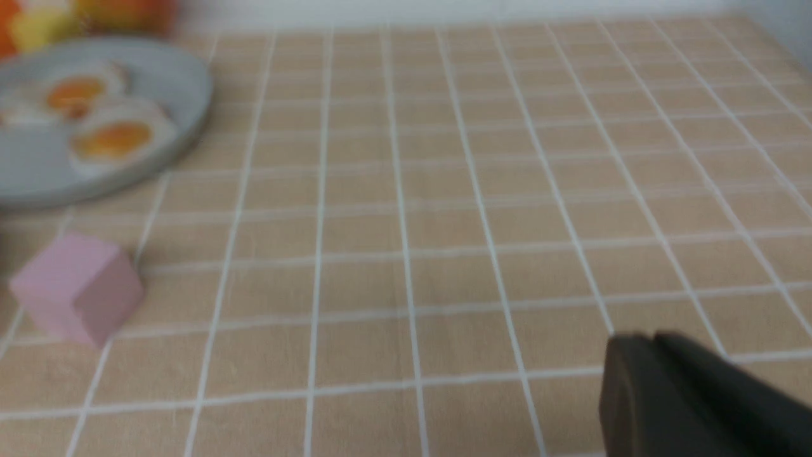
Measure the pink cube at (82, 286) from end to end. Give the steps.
True size ≈ 5.3 cm
Edge pixels: (42, 329), (120, 247)
Size in the image = √((120 - 42)² + (329 - 247)²) = 113 px
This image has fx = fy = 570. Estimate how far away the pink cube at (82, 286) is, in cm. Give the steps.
Distance = focal length × true size / size in the image = 570 × 5.3 / 113 = 26.7 cm
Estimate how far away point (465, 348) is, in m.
0.271
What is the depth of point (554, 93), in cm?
43.4
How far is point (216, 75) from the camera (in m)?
0.451
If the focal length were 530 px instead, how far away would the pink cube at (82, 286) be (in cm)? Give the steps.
Distance = focal length × true size / size in the image = 530 × 5.3 / 113 = 24.9 cm
